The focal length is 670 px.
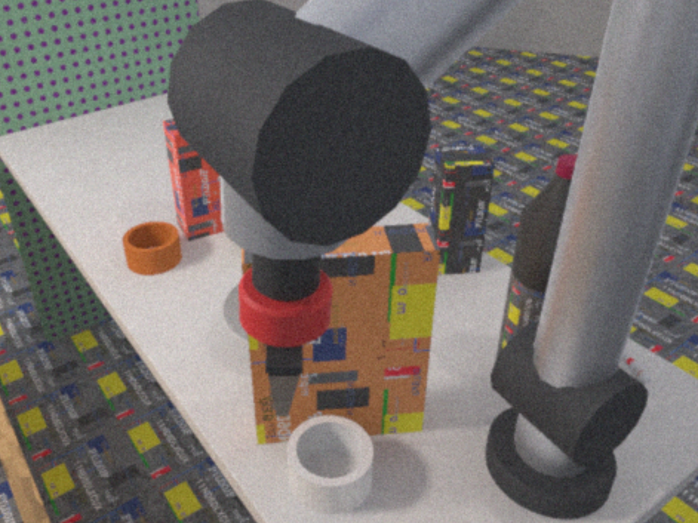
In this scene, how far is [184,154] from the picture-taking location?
108.4cm

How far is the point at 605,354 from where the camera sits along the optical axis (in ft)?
2.166

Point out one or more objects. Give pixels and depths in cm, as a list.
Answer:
- box (363, 338): 74.7 cm

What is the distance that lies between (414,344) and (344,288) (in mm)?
116

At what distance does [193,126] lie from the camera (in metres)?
0.352

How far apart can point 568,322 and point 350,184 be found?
385 mm

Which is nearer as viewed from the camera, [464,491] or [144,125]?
[464,491]

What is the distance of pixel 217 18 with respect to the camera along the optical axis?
359 mm

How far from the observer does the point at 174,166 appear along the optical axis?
3.673 feet

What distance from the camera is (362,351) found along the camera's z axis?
0.758 meters

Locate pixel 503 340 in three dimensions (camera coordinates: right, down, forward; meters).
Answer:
(0.200, 0.102, 0.912)

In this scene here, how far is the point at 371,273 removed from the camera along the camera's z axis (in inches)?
27.39

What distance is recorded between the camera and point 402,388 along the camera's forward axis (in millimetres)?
801

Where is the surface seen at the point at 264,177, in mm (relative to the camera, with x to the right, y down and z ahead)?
(-40, -39, 307)

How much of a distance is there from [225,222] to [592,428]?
46.1 centimetres

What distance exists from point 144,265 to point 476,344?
0.538 meters
